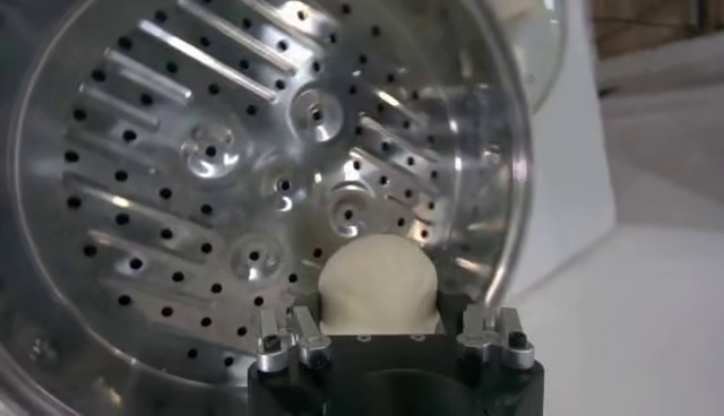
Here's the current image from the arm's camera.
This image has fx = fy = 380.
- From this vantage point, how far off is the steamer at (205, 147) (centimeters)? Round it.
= 23
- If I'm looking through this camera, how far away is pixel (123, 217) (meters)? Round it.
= 0.21
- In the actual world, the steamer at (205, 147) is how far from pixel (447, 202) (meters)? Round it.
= 0.18
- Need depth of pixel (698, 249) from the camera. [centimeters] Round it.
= 51
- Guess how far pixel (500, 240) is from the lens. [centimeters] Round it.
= 25
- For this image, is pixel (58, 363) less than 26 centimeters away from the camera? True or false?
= True.
